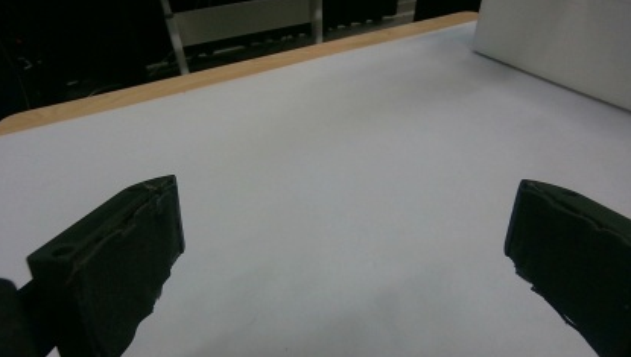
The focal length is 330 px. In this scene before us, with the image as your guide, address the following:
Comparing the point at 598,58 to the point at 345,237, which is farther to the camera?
the point at 598,58

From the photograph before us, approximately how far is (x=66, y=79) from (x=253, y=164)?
6.498ft

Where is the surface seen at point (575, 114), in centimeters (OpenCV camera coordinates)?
(25.6, -6.3, 32.4)

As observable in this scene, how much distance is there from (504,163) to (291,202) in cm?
17.7

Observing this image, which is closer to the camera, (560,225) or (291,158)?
(560,225)

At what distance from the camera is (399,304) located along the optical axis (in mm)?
180

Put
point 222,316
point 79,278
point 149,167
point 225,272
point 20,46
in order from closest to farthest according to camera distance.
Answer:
point 79,278, point 222,316, point 225,272, point 149,167, point 20,46

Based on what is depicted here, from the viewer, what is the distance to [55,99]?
4.897 feet

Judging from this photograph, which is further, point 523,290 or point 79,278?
point 523,290

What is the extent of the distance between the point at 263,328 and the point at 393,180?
144 mm

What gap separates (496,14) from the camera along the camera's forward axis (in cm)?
39.7

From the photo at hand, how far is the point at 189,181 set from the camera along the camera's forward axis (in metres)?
0.258

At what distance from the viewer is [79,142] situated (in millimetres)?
300

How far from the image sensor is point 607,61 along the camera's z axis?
0.322m

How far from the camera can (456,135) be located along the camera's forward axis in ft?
0.982

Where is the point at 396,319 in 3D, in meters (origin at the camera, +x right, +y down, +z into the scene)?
(0.042, 0.074, 0.173)

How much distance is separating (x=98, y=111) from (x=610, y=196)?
1.624 feet

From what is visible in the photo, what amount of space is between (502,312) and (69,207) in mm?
291

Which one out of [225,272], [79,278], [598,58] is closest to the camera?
[79,278]

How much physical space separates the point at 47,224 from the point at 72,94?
1871 millimetres

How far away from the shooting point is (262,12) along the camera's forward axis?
167.0 cm

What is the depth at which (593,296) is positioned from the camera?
0.068m

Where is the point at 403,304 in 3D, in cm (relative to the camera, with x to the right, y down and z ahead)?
(4.8, 6.9, 17.9)
